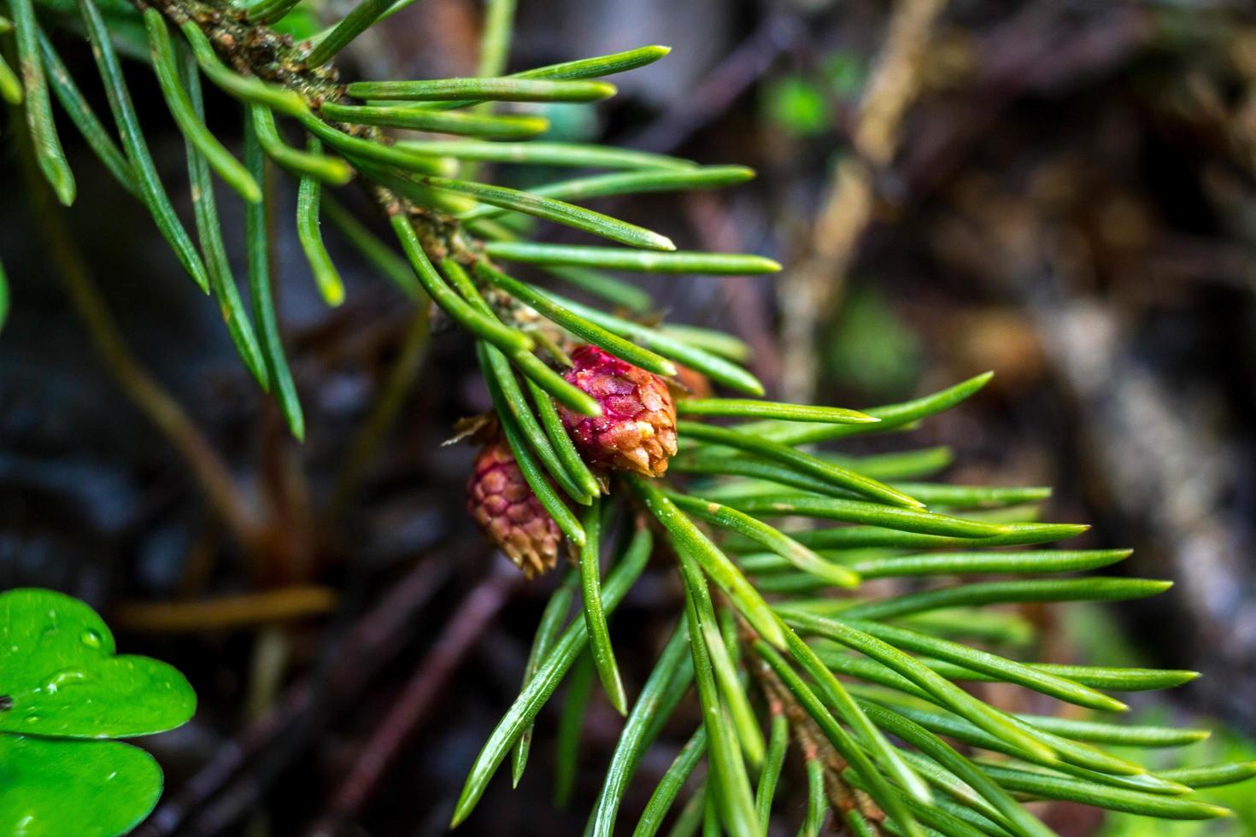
What's the camera's distance to the pink immature cone at x=512, y=511, in centimetres?
Answer: Maybe 8.9 cm.
Let me know the depth of the spot at x=5, y=657. (Unit: centimetres)
Answer: Close to 9.3 cm.
Please report the distance between the lens and the spot at x=637, y=427. (Unit: centimetres)
Answer: The camera is 8.4 cm from the spot at x=637, y=427.
What is the direct line distance between the spot at x=637, y=427 and the pink immature cone at x=512, y=511, in centimetres?
Answer: 1.3 cm
